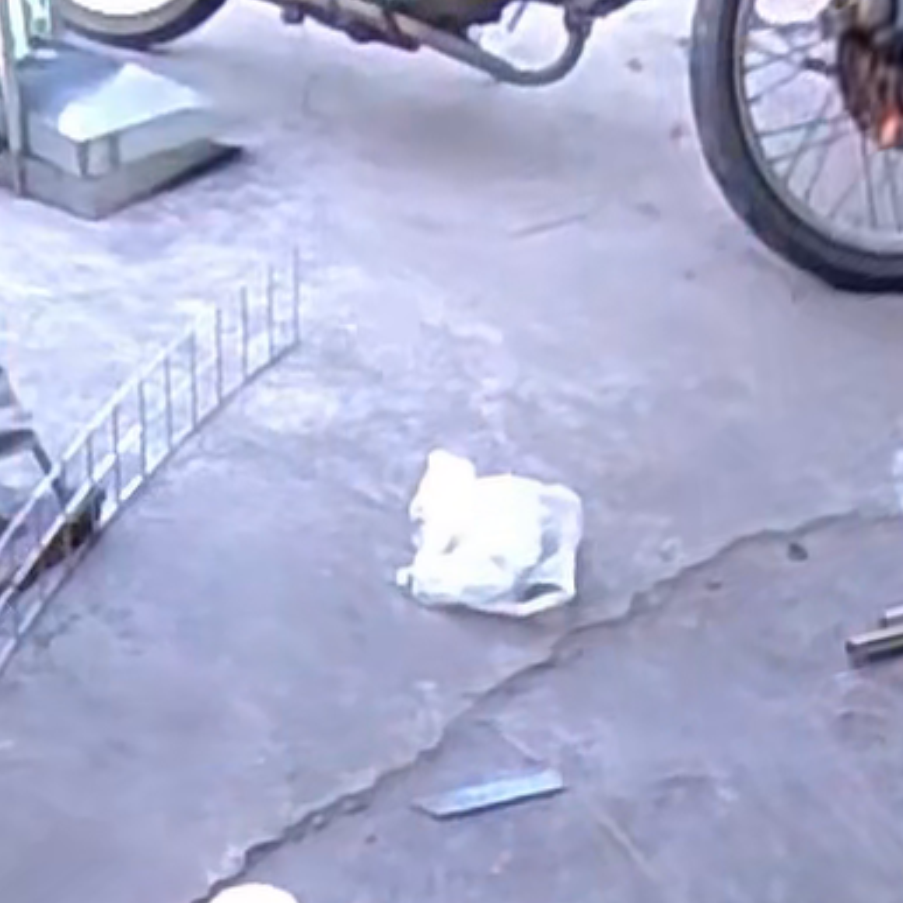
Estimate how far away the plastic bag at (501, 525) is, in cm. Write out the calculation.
Edges: (409, 525), (580, 556)
Actual span: about 16.6 cm
Apparent span = sqrt((580 - 409)^2 + (556 - 525)^2) = 174 px
Focal length: about 1650 px
Depth = focal length * actual span / apparent span = 1650 * 16.6 / 174 = 157.4 cm
